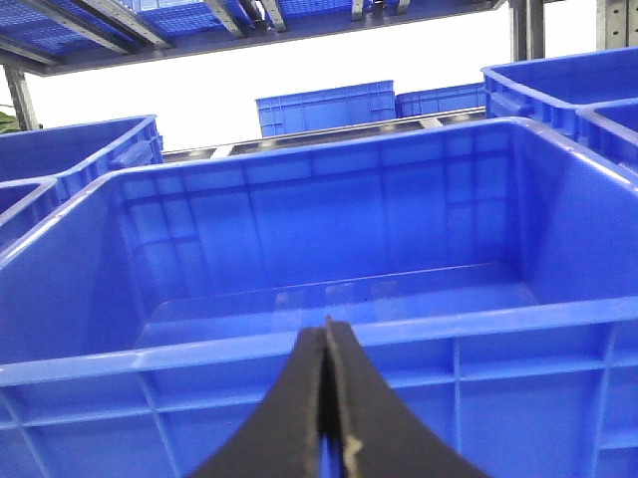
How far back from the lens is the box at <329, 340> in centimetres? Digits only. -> 10.3
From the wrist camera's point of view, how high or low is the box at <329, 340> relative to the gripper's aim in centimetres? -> 1.2 up
